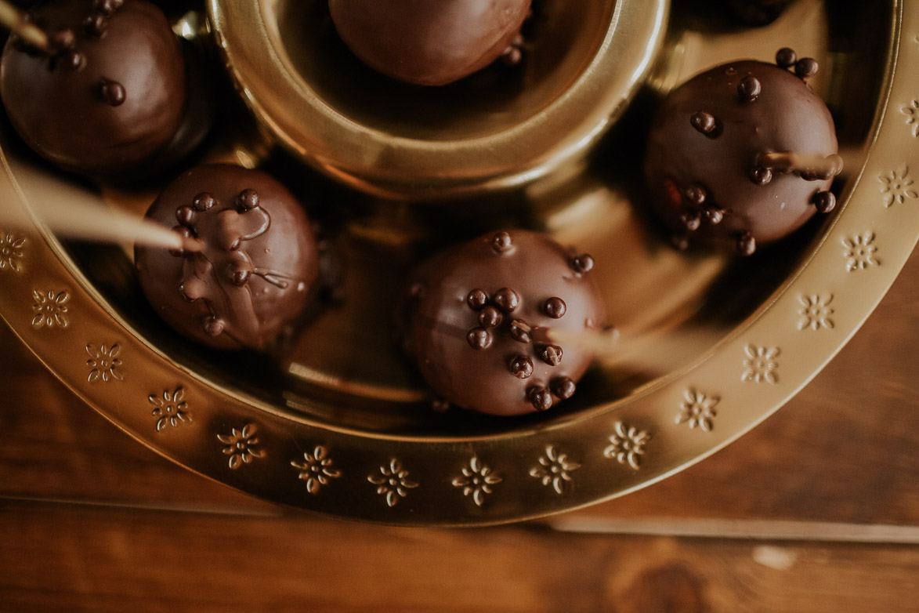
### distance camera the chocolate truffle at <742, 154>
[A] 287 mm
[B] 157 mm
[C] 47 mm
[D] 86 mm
B

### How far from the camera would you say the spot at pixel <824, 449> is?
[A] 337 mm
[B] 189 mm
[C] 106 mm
B

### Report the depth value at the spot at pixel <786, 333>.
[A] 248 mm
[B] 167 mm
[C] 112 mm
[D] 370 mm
B

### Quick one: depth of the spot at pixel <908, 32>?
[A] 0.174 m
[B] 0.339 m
A

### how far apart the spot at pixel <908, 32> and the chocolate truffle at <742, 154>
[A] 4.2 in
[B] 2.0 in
B

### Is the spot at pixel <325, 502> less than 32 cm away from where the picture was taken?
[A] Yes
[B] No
A

